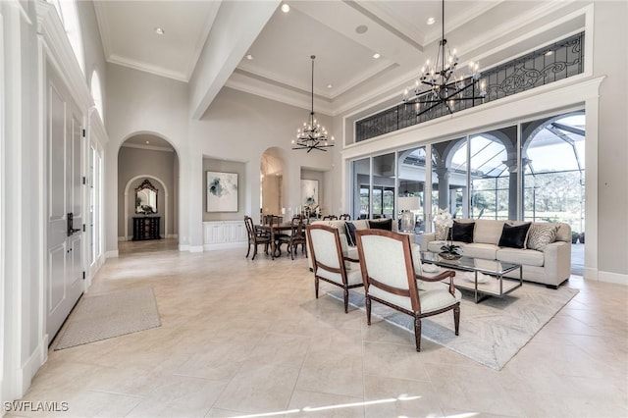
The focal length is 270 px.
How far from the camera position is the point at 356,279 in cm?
304

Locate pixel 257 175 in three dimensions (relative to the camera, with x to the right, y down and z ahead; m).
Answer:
(-1.70, -1.02, 8.22)

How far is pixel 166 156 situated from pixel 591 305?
11.9m

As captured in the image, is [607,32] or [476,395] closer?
[476,395]

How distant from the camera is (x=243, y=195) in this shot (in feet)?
27.5

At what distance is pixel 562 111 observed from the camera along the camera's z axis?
4.80m

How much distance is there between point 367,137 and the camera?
8914mm

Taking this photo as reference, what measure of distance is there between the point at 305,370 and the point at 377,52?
635cm

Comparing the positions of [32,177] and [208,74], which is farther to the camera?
[208,74]

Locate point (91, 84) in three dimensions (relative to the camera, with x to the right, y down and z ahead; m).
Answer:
(-3.85, -2.15, 4.73)

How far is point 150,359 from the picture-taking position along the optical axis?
6.95ft

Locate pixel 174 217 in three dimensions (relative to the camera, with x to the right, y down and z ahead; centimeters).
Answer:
(-553, 33, 1079)

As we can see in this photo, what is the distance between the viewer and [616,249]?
416 centimetres

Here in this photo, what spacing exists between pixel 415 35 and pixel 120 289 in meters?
6.92

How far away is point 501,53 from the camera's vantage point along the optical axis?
5.50 meters

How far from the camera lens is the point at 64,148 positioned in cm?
272

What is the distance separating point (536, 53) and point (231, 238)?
8.19 meters

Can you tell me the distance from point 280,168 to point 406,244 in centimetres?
774

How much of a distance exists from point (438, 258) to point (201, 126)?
6584 mm

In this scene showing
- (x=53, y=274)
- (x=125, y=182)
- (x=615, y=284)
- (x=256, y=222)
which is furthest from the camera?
(x=125, y=182)

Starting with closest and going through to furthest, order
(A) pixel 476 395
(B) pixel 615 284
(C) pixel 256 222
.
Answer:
(A) pixel 476 395
(B) pixel 615 284
(C) pixel 256 222

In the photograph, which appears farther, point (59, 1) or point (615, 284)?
point (615, 284)

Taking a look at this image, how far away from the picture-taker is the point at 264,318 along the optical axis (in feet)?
9.50
